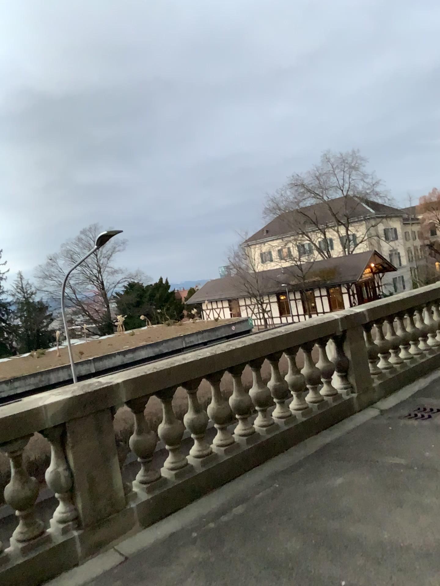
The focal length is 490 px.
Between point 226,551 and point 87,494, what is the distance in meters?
1.00

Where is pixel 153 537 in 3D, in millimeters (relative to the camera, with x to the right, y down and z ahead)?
(-438, 1686, 3252)

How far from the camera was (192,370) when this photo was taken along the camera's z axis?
3939 millimetres

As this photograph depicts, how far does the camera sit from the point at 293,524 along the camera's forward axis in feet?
10.1

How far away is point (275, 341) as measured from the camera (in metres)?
4.63

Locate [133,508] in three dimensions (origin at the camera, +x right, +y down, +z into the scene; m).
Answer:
(-0.61, 1.56, 3.42)

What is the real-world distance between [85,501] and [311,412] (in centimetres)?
245

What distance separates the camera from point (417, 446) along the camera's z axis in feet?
12.9

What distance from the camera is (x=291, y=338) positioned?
4793mm

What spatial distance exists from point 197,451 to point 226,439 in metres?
0.31

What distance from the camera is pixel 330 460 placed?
4.03m

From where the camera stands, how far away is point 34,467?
306cm

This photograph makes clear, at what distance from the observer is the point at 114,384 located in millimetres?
3441

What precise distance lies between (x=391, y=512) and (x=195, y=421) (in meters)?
1.66

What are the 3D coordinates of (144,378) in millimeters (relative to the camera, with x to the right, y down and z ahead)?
(-563, 689, 3668)

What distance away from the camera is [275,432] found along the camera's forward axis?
4445 millimetres
